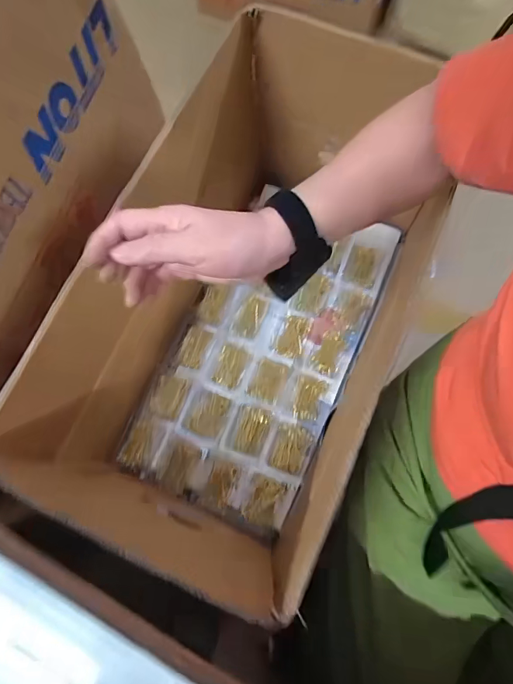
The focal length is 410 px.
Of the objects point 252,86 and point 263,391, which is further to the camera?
point 263,391

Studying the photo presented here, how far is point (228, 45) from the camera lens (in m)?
0.502

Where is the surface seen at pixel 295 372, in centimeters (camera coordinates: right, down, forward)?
(6.6, 5.3, 68.5)

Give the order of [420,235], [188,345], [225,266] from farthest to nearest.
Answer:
[188,345]
[420,235]
[225,266]

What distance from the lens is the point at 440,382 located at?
41.4cm

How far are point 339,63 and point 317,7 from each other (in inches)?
42.01

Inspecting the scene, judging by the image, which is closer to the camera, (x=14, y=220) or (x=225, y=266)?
(x=225, y=266)

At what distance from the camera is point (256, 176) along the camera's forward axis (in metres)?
0.731

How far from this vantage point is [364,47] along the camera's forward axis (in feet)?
1.619

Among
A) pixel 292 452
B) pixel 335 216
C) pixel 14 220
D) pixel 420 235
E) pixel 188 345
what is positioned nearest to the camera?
pixel 335 216

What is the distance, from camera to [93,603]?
0.290 metres

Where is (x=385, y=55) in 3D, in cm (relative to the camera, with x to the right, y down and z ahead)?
(15.6, -34.3, 50.2)

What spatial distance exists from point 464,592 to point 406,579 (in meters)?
0.057

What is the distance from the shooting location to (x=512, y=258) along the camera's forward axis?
496 mm

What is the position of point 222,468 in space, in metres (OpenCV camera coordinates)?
(-0.052, 0.200, 0.646)

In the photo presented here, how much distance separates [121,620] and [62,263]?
0.442m

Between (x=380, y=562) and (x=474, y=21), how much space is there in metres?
1.551

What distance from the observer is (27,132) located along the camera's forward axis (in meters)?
0.465

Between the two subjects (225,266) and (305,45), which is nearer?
(225,266)

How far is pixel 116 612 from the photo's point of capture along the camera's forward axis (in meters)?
0.290

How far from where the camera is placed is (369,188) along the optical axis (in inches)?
13.37

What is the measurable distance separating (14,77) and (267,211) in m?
0.498

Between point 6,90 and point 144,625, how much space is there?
0.513 m
